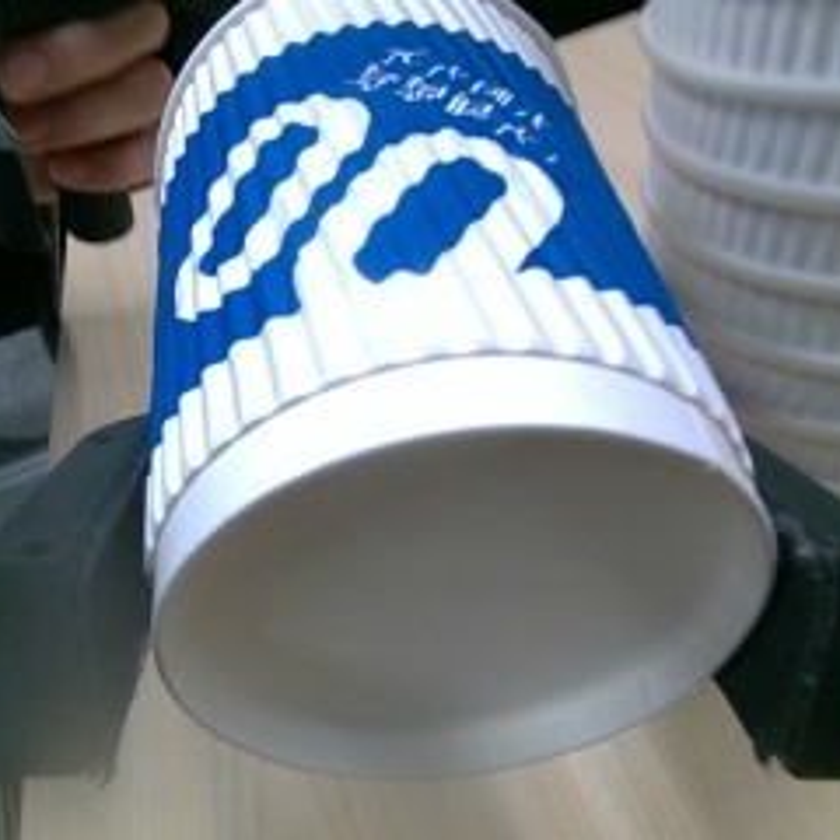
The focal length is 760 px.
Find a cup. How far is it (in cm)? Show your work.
Location: (463, 547)
Edges: (155, 388), (715, 388)
Size in pixels = 715 - 155 = 560 px
Actual size ≈ 5.0 cm
Distance from the camera = focal length * actual size / size in pixels = 760 * 5.0 / 560 = 6.8 cm
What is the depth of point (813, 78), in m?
0.099
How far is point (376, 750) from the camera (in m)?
0.084
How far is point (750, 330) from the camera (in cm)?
12.9
